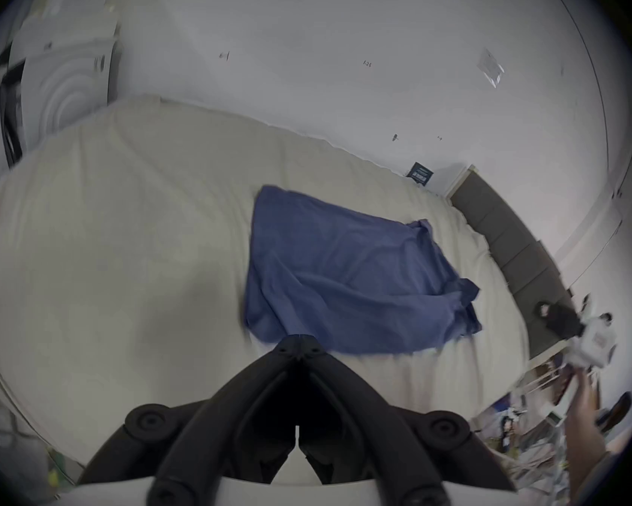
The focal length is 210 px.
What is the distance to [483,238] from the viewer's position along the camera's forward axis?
933mm

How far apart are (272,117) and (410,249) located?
0.892 m

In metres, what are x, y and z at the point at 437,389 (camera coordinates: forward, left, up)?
(0.317, -0.239, -0.263)

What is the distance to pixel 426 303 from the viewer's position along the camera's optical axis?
446mm

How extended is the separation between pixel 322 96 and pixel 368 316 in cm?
101.0

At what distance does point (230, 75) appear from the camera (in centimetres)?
71.5

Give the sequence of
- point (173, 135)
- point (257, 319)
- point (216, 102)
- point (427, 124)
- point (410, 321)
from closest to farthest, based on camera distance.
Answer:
1. point (257, 319)
2. point (410, 321)
3. point (173, 135)
4. point (216, 102)
5. point (427, 124)

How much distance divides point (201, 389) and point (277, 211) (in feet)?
1.094

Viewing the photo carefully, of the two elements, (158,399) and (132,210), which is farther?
(132,210)

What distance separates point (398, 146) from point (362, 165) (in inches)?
15.64

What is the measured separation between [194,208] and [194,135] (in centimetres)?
33.8

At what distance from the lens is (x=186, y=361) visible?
0.193 meters

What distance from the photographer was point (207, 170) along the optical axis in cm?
41.2

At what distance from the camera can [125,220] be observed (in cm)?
25.1

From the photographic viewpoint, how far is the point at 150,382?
0.158m

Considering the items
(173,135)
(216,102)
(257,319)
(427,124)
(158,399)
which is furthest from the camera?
(427,124)

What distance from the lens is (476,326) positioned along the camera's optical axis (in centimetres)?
45.7

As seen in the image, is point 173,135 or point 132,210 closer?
point 132,210

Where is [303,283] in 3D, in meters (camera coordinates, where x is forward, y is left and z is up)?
(0.331, 0.020, -0.048)

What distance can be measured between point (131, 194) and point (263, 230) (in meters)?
0.266

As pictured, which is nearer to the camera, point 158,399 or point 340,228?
point 158,399

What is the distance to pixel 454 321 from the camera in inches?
17.97

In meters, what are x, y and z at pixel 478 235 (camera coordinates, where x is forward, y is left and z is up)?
(0.955, -0.893, 0.088)
